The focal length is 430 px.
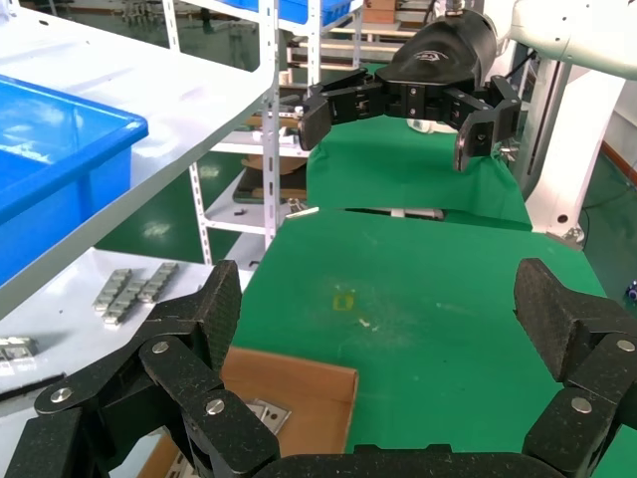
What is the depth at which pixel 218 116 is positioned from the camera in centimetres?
57.2

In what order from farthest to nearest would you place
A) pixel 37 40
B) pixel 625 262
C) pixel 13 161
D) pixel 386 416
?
1. pixel 625 262
2. pixel 37 40
3. pixel 386 416
4. pixel 13 161

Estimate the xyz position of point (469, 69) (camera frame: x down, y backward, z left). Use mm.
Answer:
(-123, -308, -110)

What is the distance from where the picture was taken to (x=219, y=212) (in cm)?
179.7

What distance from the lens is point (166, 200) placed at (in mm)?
2544

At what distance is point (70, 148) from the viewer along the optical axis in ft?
1.345

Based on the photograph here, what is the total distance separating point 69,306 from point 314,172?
794 millimetres

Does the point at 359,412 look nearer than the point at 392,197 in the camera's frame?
Yes

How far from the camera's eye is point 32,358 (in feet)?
2.444

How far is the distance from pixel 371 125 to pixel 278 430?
1.123 m

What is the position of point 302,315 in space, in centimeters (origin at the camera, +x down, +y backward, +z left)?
(11.5, -65.7, 2.4)

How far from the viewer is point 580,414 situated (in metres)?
0.078

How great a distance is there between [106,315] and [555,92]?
1676 mm

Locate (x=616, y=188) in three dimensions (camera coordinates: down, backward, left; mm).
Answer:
(-361, -2944, -2130)

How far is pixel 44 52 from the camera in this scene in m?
0.652

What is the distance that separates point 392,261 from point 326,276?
0.411ft

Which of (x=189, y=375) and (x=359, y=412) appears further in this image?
(x=359, y=412)

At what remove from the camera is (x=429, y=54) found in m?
0.321

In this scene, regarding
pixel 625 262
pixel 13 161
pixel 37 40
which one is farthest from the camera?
pixel 625 262

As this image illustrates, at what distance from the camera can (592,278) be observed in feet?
2.418

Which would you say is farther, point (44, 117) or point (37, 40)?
point (37, 40)

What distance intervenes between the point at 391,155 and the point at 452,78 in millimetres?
1076

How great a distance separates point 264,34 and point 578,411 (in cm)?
70.0
